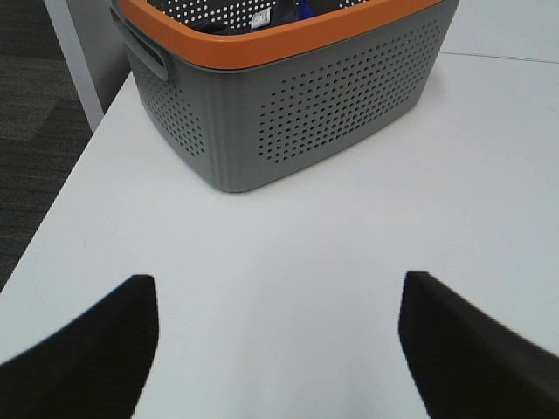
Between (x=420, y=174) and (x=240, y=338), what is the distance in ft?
0.941

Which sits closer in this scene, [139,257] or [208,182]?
[139,257]

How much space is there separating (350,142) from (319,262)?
170 mm

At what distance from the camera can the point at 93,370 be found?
3.20 inches

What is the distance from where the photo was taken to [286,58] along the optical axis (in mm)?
357

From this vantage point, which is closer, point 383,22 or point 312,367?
point 312,367

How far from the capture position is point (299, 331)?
376 mm

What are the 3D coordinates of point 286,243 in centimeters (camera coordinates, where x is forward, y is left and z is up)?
(43.8, -0.9, -5.4)

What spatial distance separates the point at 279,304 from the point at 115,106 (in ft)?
1.161

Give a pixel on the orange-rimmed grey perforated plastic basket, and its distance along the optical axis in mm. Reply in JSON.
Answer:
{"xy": [332, 105], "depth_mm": 446}

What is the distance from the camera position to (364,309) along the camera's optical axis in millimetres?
393

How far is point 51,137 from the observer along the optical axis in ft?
4.948

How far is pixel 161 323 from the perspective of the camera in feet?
1.237

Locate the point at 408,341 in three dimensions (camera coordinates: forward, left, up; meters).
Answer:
(0.115, -0.035, -0.040)

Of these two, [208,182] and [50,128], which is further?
[50,128]

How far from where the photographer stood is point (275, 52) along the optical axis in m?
0.345

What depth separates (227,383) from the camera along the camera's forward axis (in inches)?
13.60

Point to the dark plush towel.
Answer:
(278, 13)

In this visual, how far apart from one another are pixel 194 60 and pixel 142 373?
27.5 centimetres
